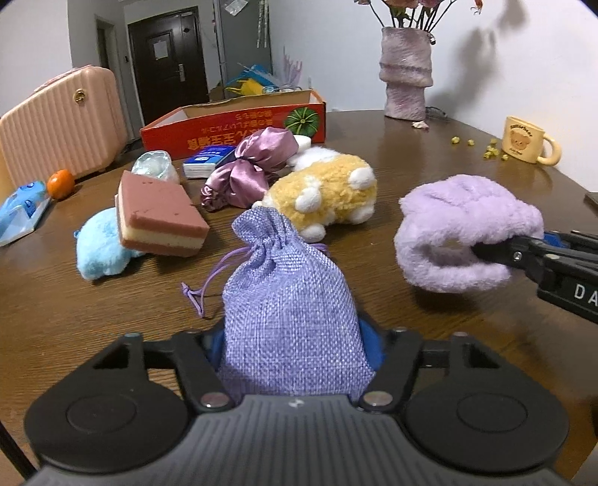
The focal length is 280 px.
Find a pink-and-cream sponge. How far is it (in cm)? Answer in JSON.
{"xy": [160, 216], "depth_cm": 19.8}
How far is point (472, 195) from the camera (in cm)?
13.6
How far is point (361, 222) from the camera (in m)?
0.243
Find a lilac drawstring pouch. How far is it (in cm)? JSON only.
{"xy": [287, 310], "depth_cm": 12.5}
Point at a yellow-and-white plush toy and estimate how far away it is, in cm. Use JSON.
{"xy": [328, 194], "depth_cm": 21.9}
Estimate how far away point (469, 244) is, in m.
0.123
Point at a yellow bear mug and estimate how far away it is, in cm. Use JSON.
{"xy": [527, 140], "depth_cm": 38.4}
